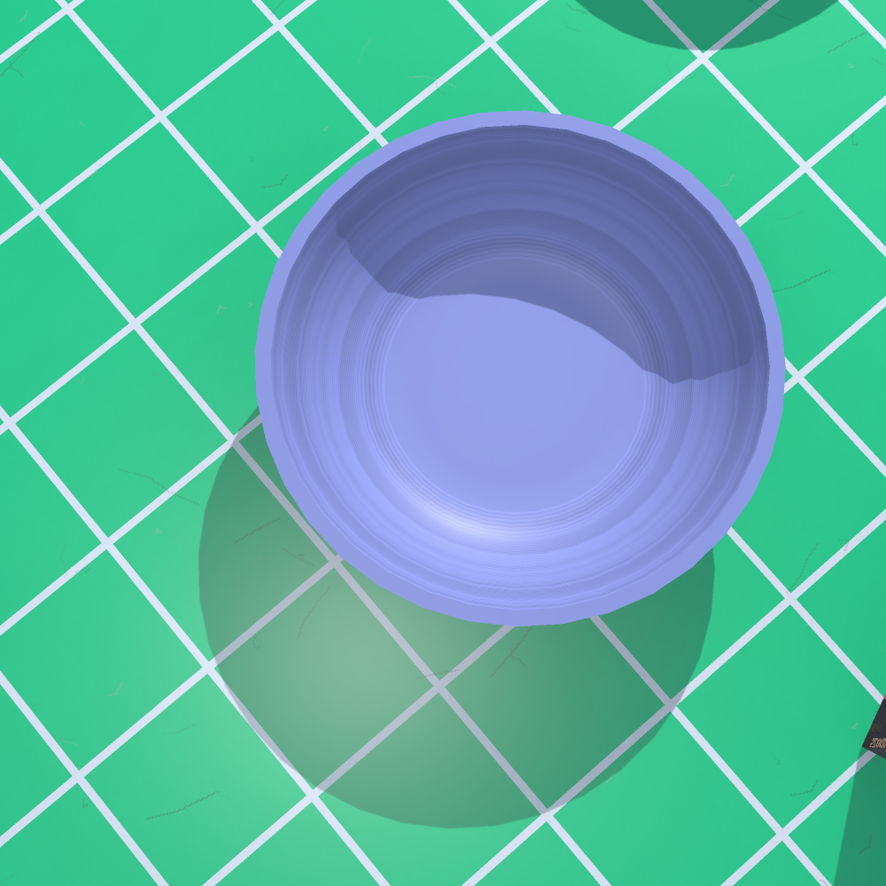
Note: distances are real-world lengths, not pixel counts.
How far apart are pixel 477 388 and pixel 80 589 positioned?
89mm

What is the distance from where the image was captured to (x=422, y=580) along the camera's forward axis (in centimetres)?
26.7

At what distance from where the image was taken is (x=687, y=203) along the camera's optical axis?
0.28 meters

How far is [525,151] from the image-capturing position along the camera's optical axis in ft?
0.94

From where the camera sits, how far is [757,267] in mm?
276

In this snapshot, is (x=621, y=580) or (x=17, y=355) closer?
(x=621, y=580)

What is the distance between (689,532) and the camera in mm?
269

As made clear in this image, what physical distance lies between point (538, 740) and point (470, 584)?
0.118 ft

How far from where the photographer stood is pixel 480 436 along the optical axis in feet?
0.95

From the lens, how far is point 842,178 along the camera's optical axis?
304 mm

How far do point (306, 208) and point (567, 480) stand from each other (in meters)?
0.08

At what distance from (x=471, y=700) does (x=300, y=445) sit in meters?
0.06

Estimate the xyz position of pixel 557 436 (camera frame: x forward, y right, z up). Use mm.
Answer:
(289, 23, 1)

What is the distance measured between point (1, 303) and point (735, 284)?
0.15m

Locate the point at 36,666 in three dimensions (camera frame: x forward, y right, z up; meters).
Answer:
(0.284, -0.080, -0.044)

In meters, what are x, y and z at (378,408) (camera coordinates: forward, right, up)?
(0.289, -0.013, 0.007)

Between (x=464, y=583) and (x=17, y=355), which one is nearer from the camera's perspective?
(x=464, y=583)

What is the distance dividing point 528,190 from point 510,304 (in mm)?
23

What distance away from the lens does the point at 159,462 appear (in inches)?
11.48

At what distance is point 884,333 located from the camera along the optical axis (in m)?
0.30
